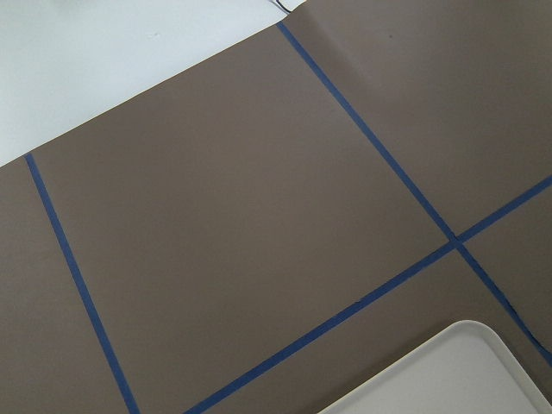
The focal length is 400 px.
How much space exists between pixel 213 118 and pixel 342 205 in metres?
0.212

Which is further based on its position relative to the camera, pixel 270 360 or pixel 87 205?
pixel 87 205

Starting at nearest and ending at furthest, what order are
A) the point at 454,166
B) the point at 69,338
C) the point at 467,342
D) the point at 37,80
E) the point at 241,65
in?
the point at 467,342 → the point at 69,338 → the point at 454,166 → the point at 241,65 → the point at 37,80

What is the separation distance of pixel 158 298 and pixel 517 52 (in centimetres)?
57.5

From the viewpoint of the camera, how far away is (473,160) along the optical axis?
499 mm

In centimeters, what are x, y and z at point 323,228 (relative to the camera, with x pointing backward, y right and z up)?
(-48.1, 5.7, -2.4)

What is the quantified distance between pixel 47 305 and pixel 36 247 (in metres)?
0.076

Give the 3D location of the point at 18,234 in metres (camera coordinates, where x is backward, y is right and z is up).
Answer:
(-0.503, -0.325, -0.031)

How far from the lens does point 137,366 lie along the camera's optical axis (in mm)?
440

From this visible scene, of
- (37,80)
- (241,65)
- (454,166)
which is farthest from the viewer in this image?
(37,80)

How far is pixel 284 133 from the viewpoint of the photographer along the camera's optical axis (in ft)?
1.738

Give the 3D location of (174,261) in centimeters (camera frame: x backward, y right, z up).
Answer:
(-47.9, -12.1, -6.3)

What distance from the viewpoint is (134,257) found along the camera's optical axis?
1.587ft

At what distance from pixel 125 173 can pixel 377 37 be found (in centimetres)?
39.8

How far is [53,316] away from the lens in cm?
46.5

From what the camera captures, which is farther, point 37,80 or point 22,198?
point 37,80

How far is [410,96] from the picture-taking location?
1.762 ft

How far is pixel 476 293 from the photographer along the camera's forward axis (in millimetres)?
444

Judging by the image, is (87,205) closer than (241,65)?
Yes

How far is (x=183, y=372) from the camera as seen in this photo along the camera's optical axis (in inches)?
17.14

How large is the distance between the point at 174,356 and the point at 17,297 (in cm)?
20.6

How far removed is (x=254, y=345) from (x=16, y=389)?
26.6 cm

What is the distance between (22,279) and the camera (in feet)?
1.583
